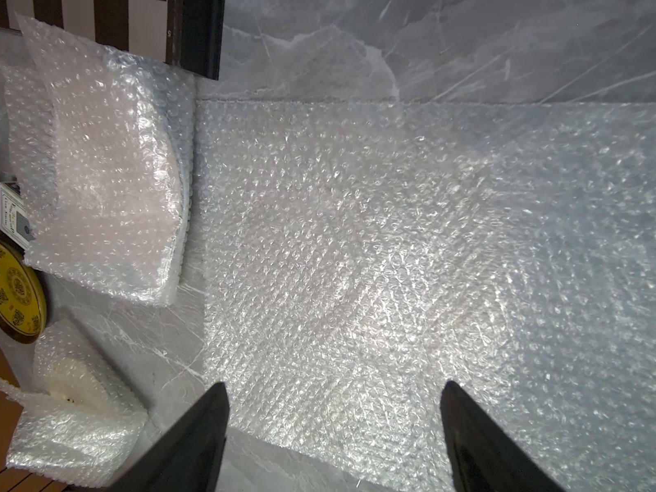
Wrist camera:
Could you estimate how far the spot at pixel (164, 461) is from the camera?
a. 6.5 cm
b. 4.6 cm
a
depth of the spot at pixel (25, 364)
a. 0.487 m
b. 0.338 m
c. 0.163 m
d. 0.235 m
a
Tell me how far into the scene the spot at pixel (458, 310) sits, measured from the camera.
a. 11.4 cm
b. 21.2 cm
b
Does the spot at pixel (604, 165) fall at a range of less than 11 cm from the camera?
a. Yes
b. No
b
